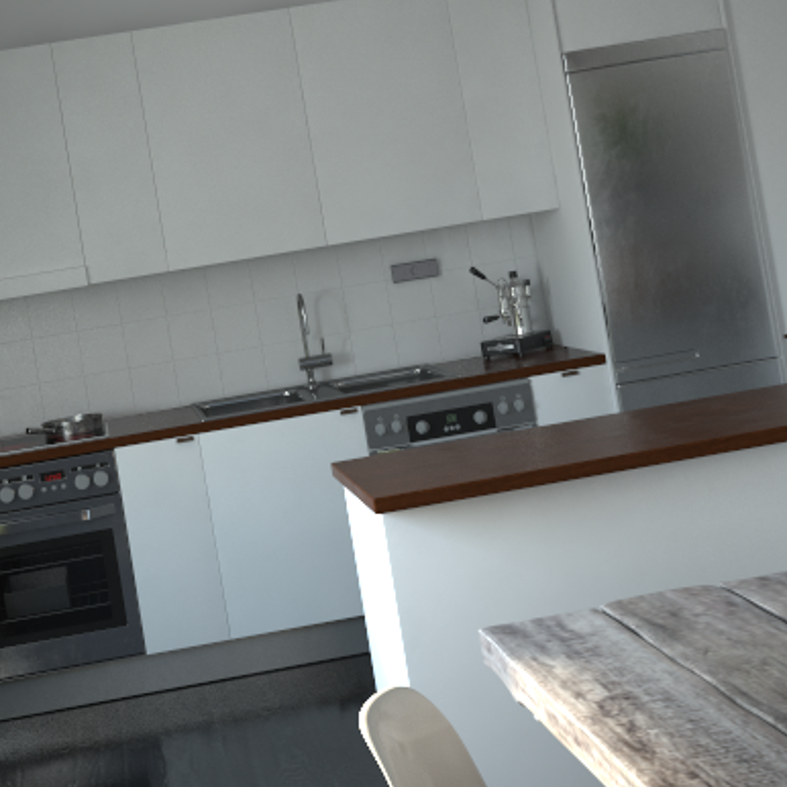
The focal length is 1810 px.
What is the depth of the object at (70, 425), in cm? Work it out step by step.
Opposite edges: (26, 431), (104, 419)
Actual span ≈ 29.4 cm
Apparent span = sqrt((104 - 26)^2 + (431 - 419)^2) = 79 px
Distance = focal length * actual span / apparent span = 1810 * 29.4 / 79 = 673.6 cm
